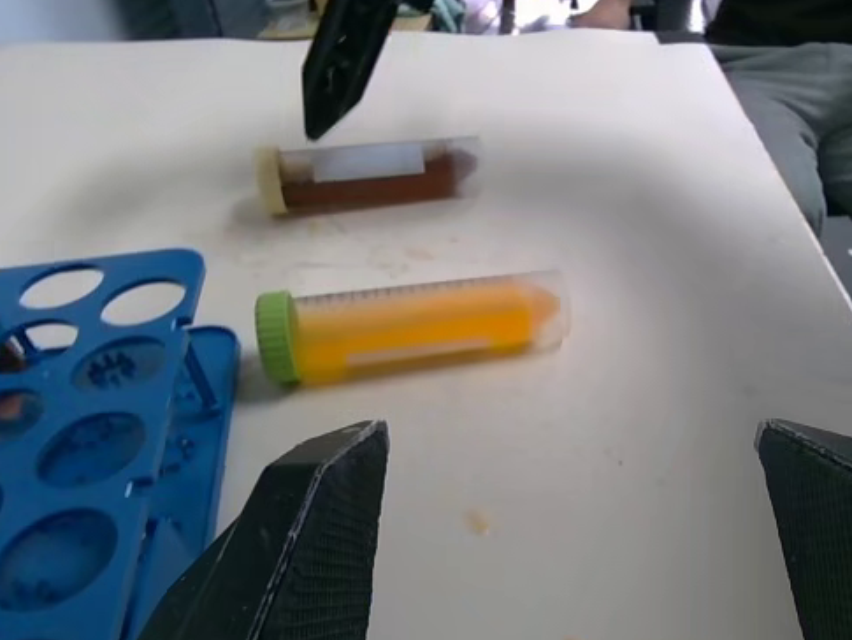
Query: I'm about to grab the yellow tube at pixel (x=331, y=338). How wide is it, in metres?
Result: 0.031 m
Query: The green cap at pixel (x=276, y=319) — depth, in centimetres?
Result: 24.7 cm
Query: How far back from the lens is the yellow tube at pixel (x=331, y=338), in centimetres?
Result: 25.4 cm
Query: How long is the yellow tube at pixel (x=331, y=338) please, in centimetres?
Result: 12.0 cm
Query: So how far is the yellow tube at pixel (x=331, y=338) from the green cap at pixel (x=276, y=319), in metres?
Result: 0.020 m
